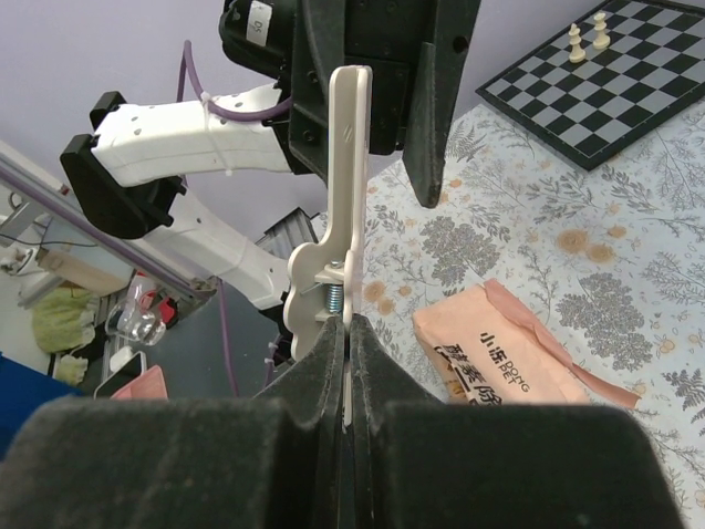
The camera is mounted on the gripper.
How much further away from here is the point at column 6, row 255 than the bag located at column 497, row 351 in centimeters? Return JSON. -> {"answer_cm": 85.0}
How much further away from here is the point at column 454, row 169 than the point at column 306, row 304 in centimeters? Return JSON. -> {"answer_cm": 63.2}
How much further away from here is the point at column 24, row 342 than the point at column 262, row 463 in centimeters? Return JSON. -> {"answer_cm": 257.9}
